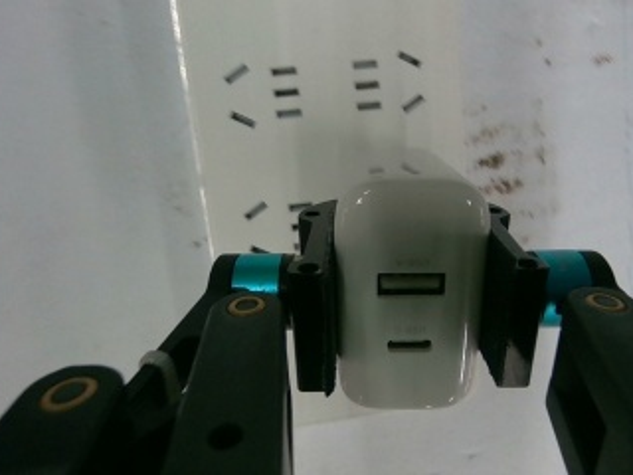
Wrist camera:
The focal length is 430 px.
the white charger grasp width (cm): 3.1
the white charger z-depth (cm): 8.7
